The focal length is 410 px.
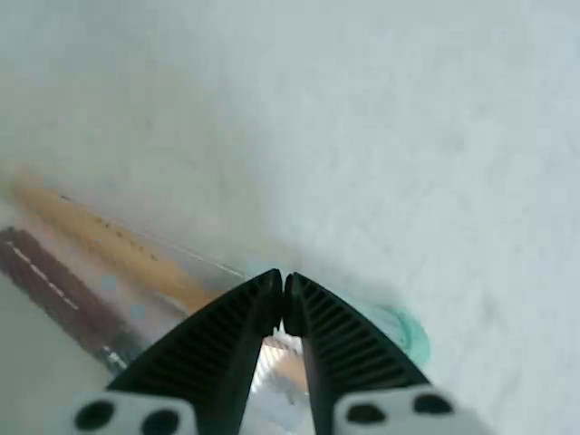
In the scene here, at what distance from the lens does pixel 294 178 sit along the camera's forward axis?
162 mm

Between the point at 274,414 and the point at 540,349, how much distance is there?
126 millimetres

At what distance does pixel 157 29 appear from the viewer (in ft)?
0.485

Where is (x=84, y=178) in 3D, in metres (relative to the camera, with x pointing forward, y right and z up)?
(0.151, -0.079, 0.014)

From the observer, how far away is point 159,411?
2.96 inches

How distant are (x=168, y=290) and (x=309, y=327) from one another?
75mm

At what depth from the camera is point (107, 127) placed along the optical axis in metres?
0.150

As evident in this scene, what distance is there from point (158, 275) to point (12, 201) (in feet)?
0.188

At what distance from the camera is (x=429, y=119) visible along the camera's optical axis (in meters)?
0.167

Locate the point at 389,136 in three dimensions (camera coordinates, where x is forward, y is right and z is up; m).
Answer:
(0.166, 0.036, 0.033)

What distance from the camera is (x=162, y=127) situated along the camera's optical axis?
0.500 feet

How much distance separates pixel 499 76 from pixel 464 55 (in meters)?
0.018

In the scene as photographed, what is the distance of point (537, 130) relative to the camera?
0.175 meters

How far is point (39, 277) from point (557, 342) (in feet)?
0.732

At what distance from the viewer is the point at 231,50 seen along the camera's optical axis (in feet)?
0.500

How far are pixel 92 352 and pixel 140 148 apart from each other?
0.081m

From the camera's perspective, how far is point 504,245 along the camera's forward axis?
7.08 inches

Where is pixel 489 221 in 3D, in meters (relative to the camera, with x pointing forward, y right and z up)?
(0.177, 0.082, -0.002)
